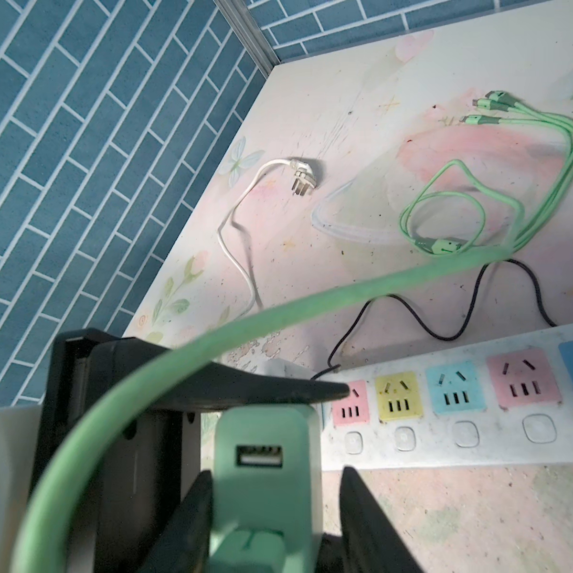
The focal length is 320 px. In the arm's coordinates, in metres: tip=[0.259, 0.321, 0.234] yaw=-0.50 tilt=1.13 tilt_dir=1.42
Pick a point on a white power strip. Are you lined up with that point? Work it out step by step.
White power strip: at (488, 402)
Where the gripper would land if lowered vertically: (268, 484)
Offset right in the picture ≈ 0.053 m
Offset up in the picture ≈ 0.053 m
Picture right, in the arm's axes = (cos(yaw), sin(yaw)) = (cos(-0.50), sin(-0.50)) = (0.878, -0.479)
Picture up, in the arm's axes = (-sin(yaw), cos(yaw)) = (0.479, 0.878)
Move = offset right × picture right + offset up × picture up = 0.053 × (0.878, -0.479) + 0.053 × (0.479, 0.878) = (0.072, 0.021) m
New position = tip + move = (0.259, 0.321) + (0.072, 0.021) = (0.331, 0.342) m
Length of the move = √(0.072² + 0.021²) = 0.075 m
Lined up (within 0.02 m)? 0.075 ≥ 0.02, so no
